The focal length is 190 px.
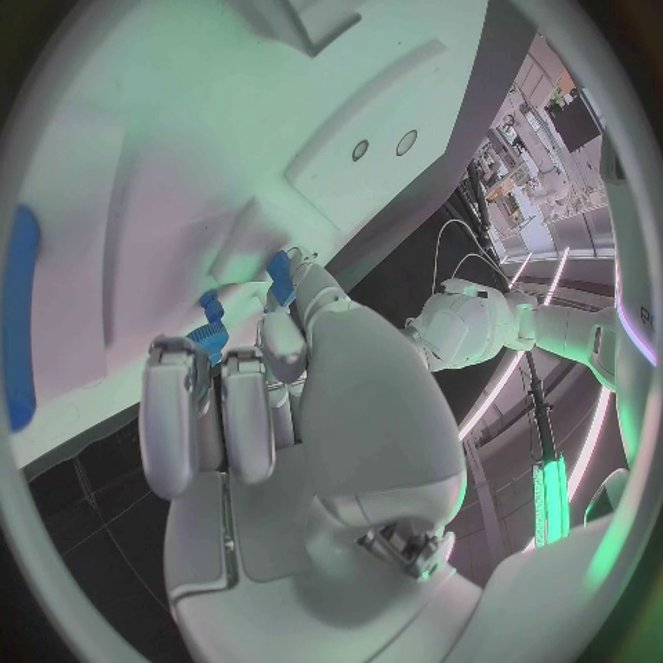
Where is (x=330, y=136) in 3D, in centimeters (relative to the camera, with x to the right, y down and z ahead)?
(0.3, -7.8, 7.3)

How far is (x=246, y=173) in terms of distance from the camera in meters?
0.068

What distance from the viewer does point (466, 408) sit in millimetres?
1056

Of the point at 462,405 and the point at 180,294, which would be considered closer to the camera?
the point at 180,294

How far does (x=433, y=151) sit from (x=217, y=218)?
21.1 cm

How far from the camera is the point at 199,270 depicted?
0.306ft

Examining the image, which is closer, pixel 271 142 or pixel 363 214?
pixel 271 142

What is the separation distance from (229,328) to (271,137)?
16.8 cm

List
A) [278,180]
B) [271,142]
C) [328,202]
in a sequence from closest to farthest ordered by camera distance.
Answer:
1. [271,142]
2. [278,180]
3. [328,202]

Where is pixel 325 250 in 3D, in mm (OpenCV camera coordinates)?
(0, -70, 196)

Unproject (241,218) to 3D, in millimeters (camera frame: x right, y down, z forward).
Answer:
(-45, -49, 87)

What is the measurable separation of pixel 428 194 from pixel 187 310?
15.71 inches

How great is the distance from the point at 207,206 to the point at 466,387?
147.2cm

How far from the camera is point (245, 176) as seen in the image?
69 millimetres

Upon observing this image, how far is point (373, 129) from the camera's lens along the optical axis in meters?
0.080

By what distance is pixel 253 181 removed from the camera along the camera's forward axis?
75 mm

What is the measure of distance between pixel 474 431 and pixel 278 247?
3344 millimetres

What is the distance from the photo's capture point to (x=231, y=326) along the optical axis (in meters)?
0.193

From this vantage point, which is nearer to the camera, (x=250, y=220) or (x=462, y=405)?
(x=250, y=220)

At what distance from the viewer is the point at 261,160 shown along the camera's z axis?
0.068m

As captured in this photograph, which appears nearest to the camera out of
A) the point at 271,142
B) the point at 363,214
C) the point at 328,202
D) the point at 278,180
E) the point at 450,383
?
the point at 271,142

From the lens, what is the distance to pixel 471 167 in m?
0.392

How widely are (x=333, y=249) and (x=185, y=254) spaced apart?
0.165m
